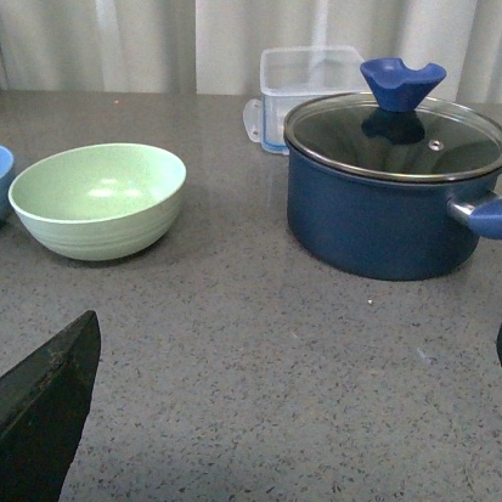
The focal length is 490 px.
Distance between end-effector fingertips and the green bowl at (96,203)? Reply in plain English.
The distance separating the green bowl at (96,203) from the fingertips is 14.4 in.
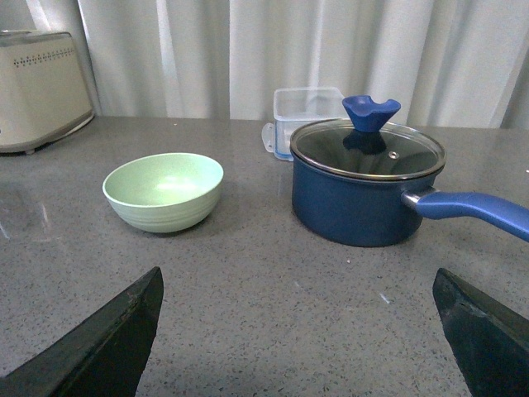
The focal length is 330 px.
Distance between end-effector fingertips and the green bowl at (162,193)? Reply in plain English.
The distance separating the green bowl at (162,193) from the fingertips is 14.3 in.
